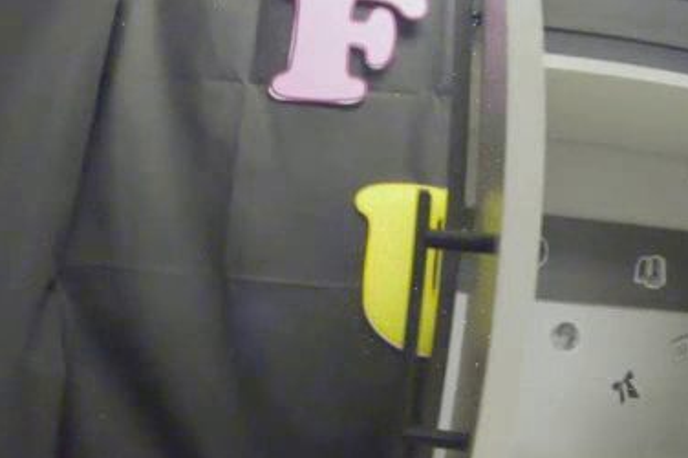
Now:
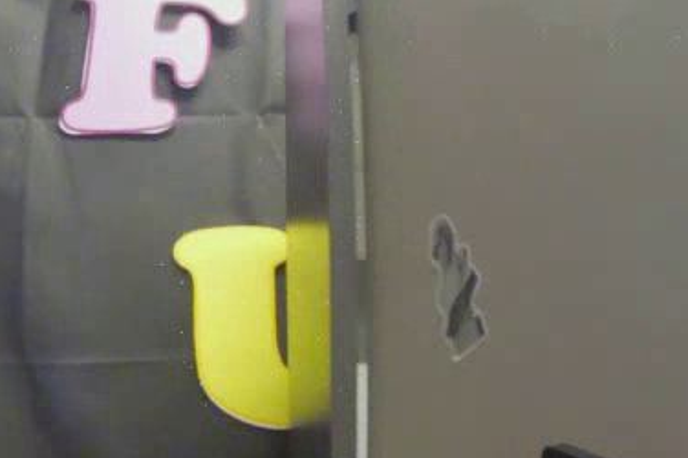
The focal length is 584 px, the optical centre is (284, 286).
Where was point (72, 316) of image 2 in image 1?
[265, 243]
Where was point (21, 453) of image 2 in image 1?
[202, 349]
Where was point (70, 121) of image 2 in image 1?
[277, 89]
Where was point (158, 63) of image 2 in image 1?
[352, 47]
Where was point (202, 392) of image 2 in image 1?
[363, 317]
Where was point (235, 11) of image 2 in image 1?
[417, 8]
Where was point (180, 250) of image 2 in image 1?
[360, 199]
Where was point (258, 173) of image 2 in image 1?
[430, 143]
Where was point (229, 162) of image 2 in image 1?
[407, 132]
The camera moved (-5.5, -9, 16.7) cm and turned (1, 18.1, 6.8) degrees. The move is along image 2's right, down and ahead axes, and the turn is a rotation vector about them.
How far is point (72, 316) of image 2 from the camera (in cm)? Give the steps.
Same point in image 1: (265, 243)
Lens distortion: too large to triangulate
Depth ≈ 76.8 cm
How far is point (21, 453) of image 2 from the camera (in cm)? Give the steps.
Same point in image 1: (202, 349)
Lens distortion: too large to triangulate
Depth ≈ 72.5 cm
